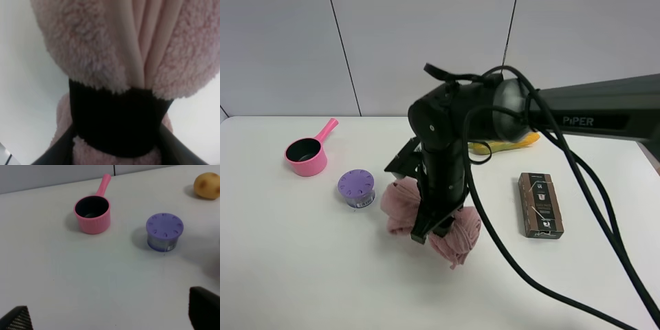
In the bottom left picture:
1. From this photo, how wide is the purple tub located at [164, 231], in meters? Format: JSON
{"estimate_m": 0.075}
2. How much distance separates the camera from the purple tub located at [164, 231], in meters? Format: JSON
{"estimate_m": 0.382}
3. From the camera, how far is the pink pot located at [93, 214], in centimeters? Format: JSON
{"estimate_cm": 51.0}
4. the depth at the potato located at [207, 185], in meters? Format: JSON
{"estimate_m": 0.481}
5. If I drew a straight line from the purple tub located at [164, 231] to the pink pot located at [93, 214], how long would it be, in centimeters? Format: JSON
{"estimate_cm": 22.2}
